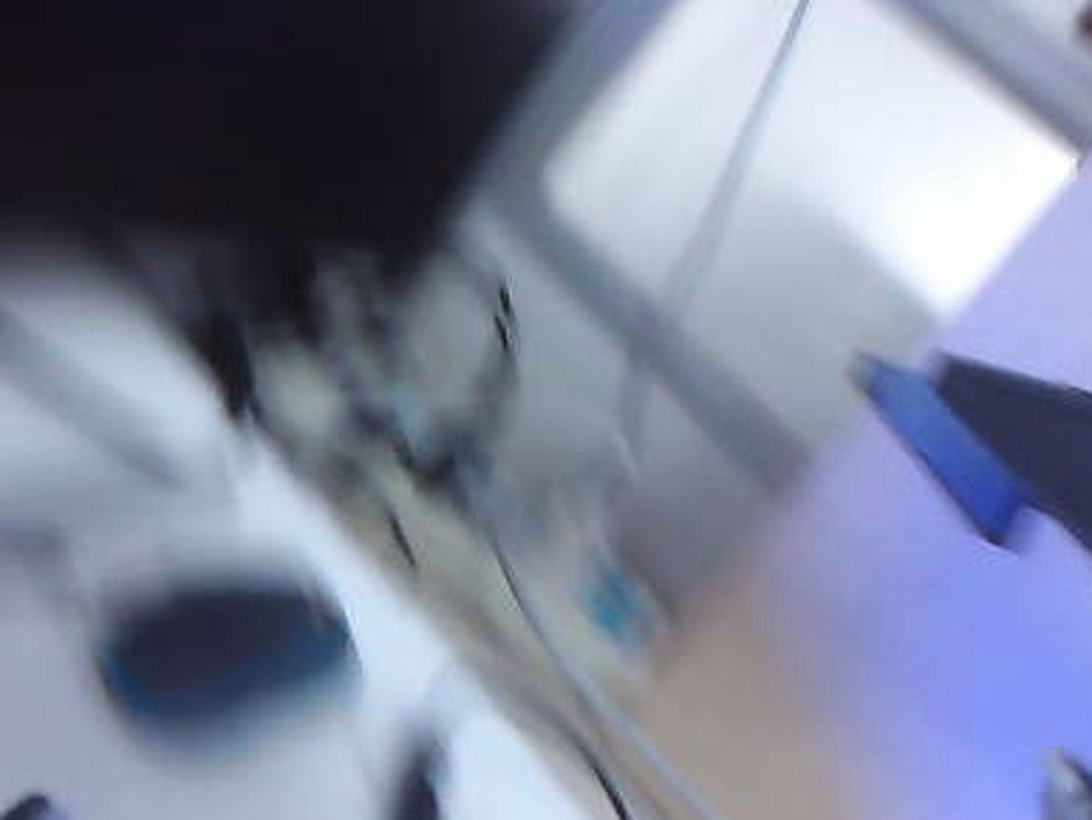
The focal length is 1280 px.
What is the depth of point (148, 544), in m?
0.491
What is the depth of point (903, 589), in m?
0.637
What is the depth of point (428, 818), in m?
0.471
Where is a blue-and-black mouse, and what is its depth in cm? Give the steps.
Location: (224, 651)
Endpoints: (107, 685), (336, 604)
Size in the image = sqrt((336 - 107)**2 + (685 - 604)**2) = 243 px
Real size ~ 8.2 cm
Distance = focal length * real size / size in the image = 1280 * 8.2 / 243 = 43.2 cm
